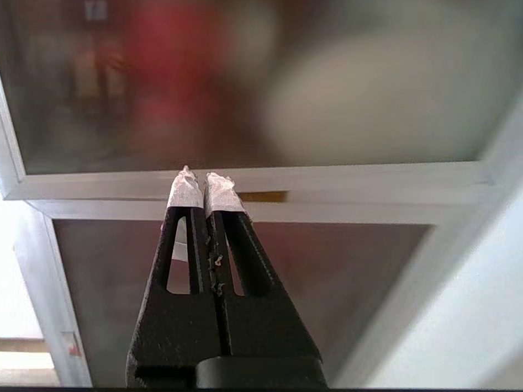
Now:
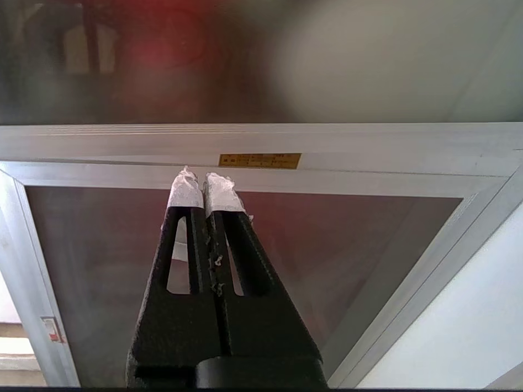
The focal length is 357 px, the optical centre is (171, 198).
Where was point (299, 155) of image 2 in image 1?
[287, 192]
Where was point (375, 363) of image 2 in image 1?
[371, 374]
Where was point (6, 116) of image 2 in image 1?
[43, 167]
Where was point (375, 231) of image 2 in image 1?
[359, 253]
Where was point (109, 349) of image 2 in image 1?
[123, 362]
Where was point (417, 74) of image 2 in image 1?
[383, 124]
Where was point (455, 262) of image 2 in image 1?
[434, 280]
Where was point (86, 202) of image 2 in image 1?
[104, 232]
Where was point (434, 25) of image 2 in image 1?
[393, 86]
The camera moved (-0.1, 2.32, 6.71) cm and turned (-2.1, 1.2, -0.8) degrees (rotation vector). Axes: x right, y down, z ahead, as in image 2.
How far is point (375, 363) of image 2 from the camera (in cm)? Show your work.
Same point in image 1: (371, 374)
Lens distortion: small
With the camera's turn undone = (371, 374) rotated by (2.1, -1.2, 0.8) degrees = (356, 359)
Shift in x = 356 − 375 = -19 px
Pixels from centre = 356 − 171 = 185 px
Depth = (focal length × move right − pixels from centre × move ahead) / shift = (357 × (-0.1) − 185 × 6.71) / (-19) = (-35.7 − 1241.35) / (-19) = -1277.05 / (-19) = 67.2 cm
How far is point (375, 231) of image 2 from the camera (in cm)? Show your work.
Same point in image 1: (359, 253)
Lens distortion: small
With the camera's turn undone = (359, 253) rotated by (2.1, -1.2, 0.8) degrees = (348, 242)
Shift in x = 348 − 375 = -27 px
Pixels from centre = 348 − 171 = 177 px
Depth = (focal length × move right − pixels from centre × move ahead) / shift = (357 × (-0.1) − 177 × 6.71) / (-27) = (-35.7 − 1187.67) / (-27) = -1223.37 / (-27) = 45.3 cm
